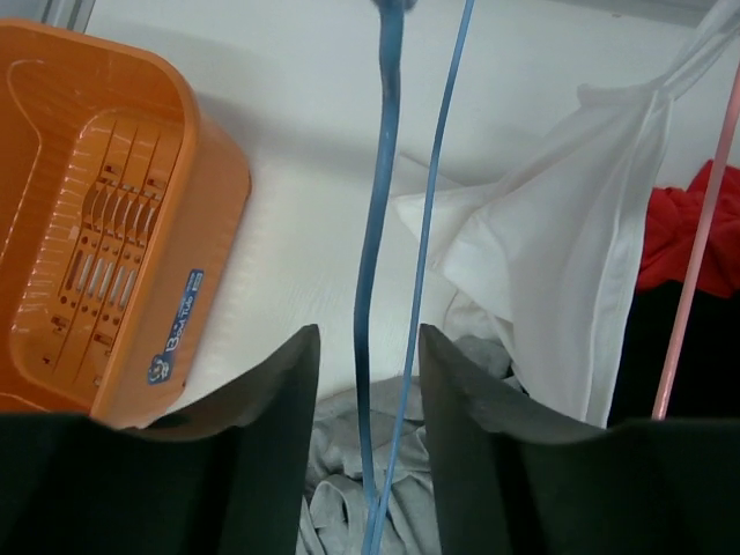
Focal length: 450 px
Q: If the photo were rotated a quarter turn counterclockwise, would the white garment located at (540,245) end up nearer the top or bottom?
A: top
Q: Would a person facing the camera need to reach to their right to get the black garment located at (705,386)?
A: no
